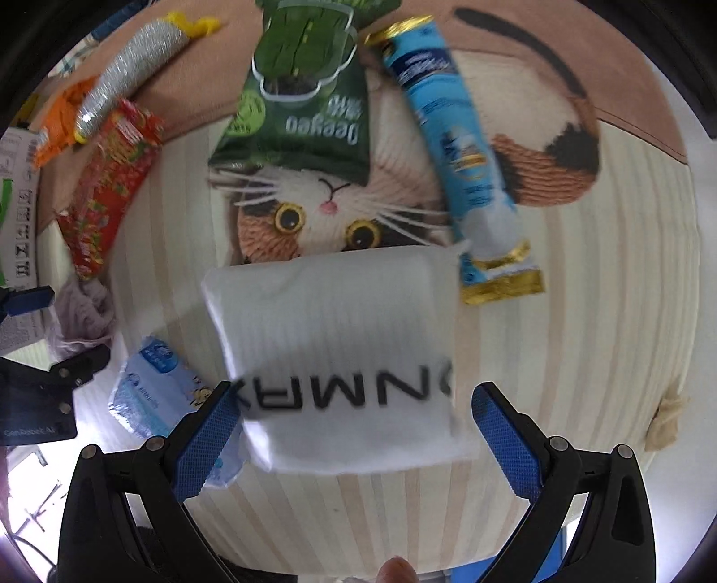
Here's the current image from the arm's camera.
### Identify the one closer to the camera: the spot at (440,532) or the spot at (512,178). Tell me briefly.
The spot at (512,178), it seems.

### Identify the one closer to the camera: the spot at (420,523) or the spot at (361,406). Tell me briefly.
The spot at (361,406), it seems.

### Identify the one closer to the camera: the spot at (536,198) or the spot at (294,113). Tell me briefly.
The spot at (294,113), it seems.

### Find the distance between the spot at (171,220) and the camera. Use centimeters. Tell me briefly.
Estimated at 12.5 cm.

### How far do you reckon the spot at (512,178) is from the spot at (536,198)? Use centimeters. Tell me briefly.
roughly 1.7 cm

